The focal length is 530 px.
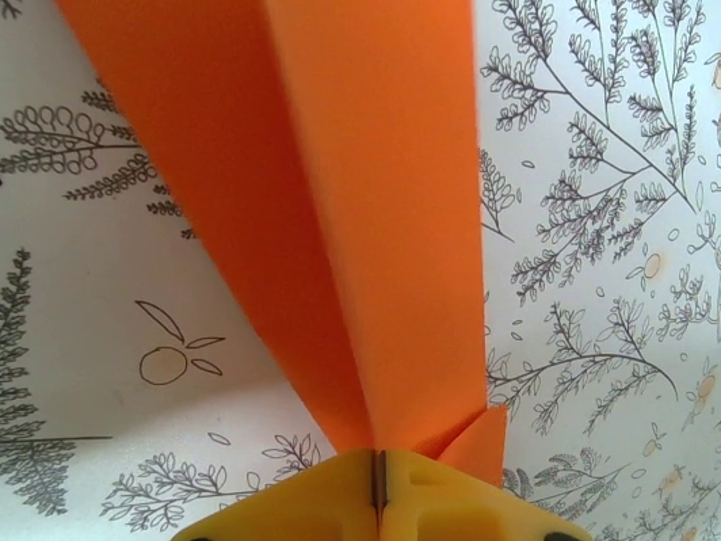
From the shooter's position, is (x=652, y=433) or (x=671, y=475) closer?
(x=652, y=433)

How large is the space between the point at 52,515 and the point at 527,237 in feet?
0.41

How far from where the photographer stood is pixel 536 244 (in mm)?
144

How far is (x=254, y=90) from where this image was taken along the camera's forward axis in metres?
0.08

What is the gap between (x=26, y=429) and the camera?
89 millimetres

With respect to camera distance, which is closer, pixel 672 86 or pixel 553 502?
pixel 672 86

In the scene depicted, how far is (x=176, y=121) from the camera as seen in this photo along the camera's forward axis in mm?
83

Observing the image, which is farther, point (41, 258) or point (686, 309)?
point (686, 309)

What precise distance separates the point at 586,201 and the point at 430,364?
7.0 centimetres

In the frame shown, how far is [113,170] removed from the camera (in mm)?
86

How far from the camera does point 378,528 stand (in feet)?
0.21

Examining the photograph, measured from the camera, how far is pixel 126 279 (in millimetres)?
91

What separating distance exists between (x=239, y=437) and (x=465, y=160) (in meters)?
0.08

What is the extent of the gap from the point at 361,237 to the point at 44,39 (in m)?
0.06

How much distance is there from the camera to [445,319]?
0.401ft

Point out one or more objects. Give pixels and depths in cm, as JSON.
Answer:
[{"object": "bright orange folded paper plane", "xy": [339, 201], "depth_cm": 9.6}]

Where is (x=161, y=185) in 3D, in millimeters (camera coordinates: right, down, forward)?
(-34, -14, 90)

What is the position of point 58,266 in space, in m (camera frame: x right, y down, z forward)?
(-0.049, -0.001, 0.085)
